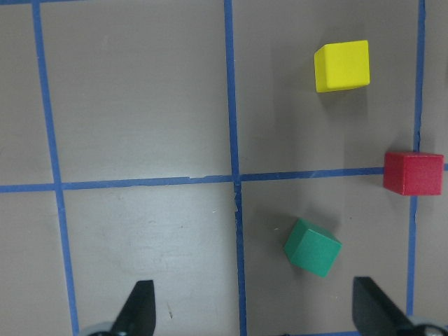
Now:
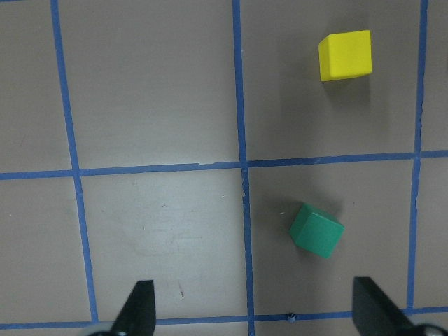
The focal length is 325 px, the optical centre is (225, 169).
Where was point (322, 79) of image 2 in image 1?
[318, 90]
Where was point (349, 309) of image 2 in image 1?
[347, 328]
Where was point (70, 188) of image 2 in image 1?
[51, 203]
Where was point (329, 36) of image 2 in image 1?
[325, 45]
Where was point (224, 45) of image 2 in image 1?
[216, 53]
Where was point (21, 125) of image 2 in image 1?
out of view
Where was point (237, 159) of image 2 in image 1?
[229, 173]
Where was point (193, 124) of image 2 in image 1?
[183, 135]
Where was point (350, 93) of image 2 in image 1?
[346, 105]
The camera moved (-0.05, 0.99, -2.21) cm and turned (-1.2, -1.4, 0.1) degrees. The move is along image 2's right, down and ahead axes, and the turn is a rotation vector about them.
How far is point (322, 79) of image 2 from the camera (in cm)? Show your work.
Same point in image 1: (318, 90)
Lens distortion: small
Without the rotation = (318, 90) rotated by (1.2, 1.4, -0.1) degrees = (327, 82)
Disparity in x = 327 - 322 = 5 px, too small to triangulate
Estimated depth: about 42.7 cm
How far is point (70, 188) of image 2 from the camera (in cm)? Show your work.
Same point in image 1: (51, 203)
Lens distortion: small
Without the rotation = (51, 203) rotated by (1.2, 1.4, -0.1) degrees = (61, 196)
Disparity in x = 61 - 70 = -9 px, too small to triangulate
Estimated depth: about 46.7 cm
